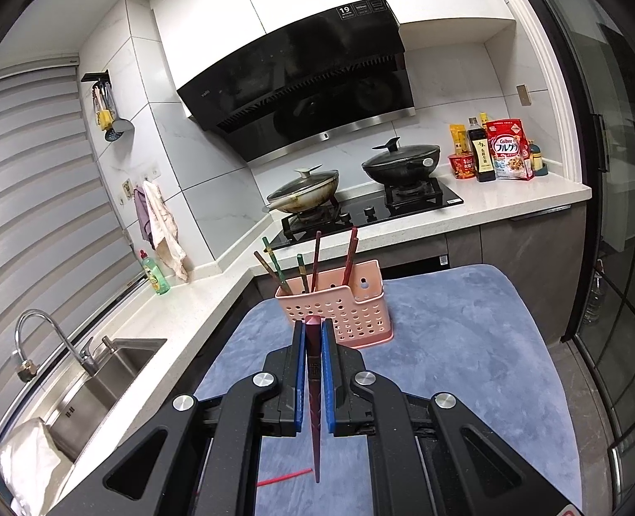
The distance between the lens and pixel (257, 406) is 63 mm.
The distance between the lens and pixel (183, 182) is 851 mm.
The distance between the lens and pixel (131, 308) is 929 mm.
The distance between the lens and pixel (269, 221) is 1415 mm.
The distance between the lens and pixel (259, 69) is 767 mm.
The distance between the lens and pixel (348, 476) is 247 mm.
